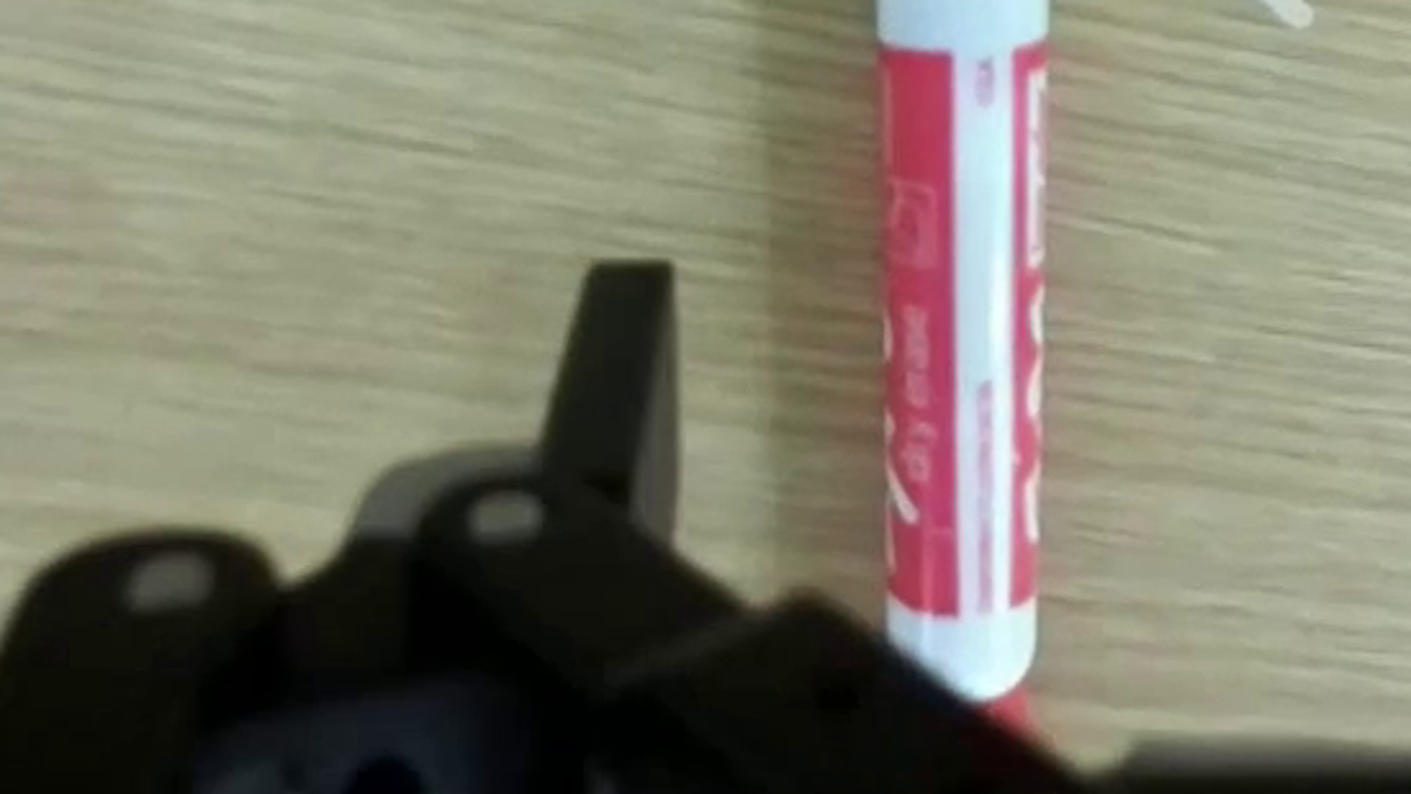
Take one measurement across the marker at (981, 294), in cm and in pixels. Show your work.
True size ≈ 1.7 cm
Opposite edges: (885, 294), (1042, 294)
Size in pixels = 1042 − 885 = 157 px
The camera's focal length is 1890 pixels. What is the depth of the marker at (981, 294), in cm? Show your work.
Depth = focal length × true size ÷ size in pixels = 1890 × 1.7 ÷ 157 = 20.5 cm
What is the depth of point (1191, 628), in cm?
23.0
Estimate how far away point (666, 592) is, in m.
0.106
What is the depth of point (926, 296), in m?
0.202
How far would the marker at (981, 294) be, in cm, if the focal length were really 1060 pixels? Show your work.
Depth = focal length × true size ÷ size in pixels = 1060 × 1.7 ÷ 157 = 11.5 cm
